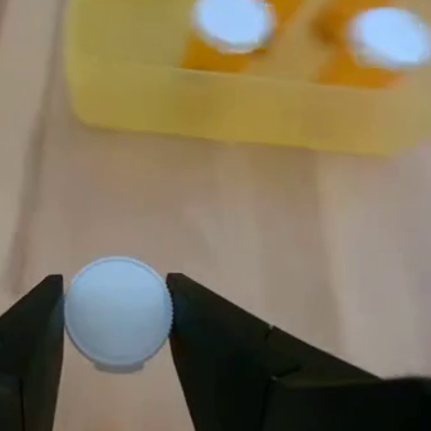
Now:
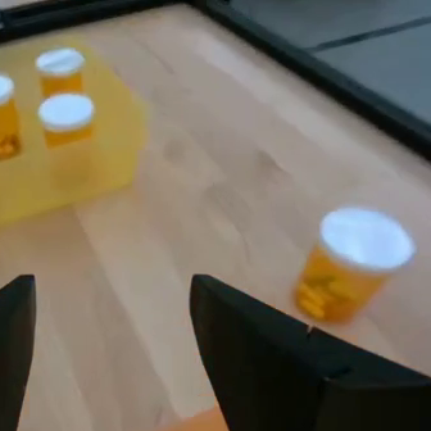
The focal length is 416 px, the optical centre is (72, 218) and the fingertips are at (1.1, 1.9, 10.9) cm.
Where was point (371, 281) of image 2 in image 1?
out of view
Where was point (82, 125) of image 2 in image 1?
[396, 66]
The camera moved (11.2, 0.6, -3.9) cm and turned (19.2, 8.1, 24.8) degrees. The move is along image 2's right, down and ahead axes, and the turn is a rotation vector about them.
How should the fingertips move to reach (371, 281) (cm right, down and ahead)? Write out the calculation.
Same point in image 1: out of view, so can't triangulate
Depth by eye ≈ 22.3 cm
Right of the camera ≈ 16.2 cm
Down from the camera ≈ 3.4 cm
From the fingertips = (right, down, depth) - fingertips = (16.2, 3.4, 22.3) - (1.1, 1.9, 10.9) = (15.1, 1.5, 11.4) cm
Between the fingers? no
